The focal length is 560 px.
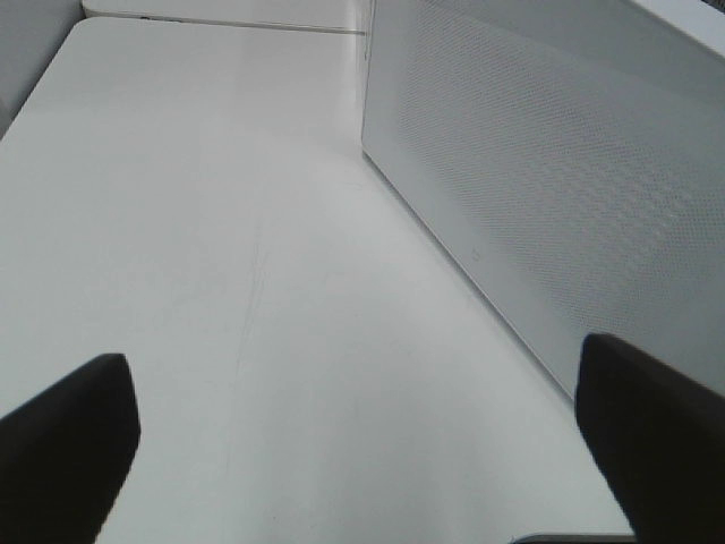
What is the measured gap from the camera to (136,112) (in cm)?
56.9

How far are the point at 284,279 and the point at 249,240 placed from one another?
5.1cm

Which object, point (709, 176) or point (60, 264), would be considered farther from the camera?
point (60, 264)

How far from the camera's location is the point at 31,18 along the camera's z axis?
58.2 centimetres

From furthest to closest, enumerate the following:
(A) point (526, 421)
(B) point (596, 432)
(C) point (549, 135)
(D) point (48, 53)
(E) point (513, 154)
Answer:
1. (D) point (48, 53)
2. (A) point (526, 421)
3. (E) point (513, 154)
4. (C) point (549, 135)
5. (B) point (596, 432)

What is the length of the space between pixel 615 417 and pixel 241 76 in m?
0.591

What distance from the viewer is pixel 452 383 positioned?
1.310 feet

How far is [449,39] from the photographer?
1.234ft

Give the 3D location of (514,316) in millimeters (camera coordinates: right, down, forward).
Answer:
(117, 53, 424)

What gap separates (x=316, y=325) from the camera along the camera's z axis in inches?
16.61

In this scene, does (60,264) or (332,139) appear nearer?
(60,264)

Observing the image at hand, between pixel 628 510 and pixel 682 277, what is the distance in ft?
0.692

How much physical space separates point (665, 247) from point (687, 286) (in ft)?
0.070

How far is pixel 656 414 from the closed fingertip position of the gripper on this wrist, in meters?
0.056

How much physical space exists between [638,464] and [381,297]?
1.127 feet

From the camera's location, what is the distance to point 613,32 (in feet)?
0.880

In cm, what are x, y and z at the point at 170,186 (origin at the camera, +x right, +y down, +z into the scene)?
(-17.1, -5.5, 50.7)

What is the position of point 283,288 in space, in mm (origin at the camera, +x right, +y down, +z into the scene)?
(-61, 33, 442)

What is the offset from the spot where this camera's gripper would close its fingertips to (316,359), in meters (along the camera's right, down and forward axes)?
(-0.032, 0.050, 0.283)

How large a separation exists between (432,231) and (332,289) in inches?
4.19

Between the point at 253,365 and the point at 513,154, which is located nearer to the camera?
the point at 513,154

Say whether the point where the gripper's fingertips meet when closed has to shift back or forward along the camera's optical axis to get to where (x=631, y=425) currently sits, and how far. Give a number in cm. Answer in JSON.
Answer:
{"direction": "back", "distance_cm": 1.8}

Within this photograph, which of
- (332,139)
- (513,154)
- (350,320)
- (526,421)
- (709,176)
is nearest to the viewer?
(709,176)

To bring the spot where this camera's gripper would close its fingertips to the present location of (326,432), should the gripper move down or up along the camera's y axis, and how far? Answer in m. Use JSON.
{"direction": "down", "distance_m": 0.090}

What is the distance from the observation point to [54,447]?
9.1 cm

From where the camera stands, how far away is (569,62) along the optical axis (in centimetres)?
29.7

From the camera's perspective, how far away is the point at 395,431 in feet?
1.226
